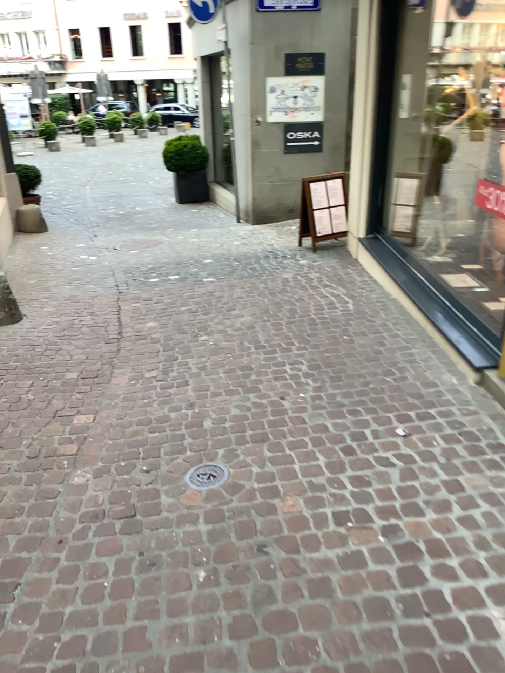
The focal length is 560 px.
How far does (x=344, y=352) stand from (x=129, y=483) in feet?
5.84

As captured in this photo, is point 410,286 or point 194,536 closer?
point 194,536

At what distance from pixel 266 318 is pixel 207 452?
6.27 feet

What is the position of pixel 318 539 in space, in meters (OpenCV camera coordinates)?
(0.25, 0.79, 2.11)

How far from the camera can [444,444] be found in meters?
2.64

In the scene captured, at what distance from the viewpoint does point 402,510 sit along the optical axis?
2229 mm

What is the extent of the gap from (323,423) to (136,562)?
48.2 inches

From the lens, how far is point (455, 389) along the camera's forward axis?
3152mm

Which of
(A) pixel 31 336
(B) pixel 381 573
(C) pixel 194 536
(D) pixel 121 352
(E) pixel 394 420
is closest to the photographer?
(B) pixel 381 573

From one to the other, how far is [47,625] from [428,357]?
2.62 metres

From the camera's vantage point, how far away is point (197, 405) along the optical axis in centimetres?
318

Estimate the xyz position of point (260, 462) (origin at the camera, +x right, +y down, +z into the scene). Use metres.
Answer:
(0.04, 0.62, 2.61)

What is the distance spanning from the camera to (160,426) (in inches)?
117

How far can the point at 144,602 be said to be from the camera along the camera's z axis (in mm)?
1866

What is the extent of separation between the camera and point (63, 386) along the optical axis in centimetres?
347

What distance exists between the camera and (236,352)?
3852mm

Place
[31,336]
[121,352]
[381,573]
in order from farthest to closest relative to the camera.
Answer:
[31,336] → [121,352] → [381,573]

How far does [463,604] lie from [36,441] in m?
2.10

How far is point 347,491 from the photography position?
2.36 meters

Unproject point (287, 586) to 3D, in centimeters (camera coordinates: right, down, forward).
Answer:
(12, 88, 190)

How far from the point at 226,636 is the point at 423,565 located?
0.73 meters

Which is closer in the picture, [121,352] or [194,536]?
[194,536]
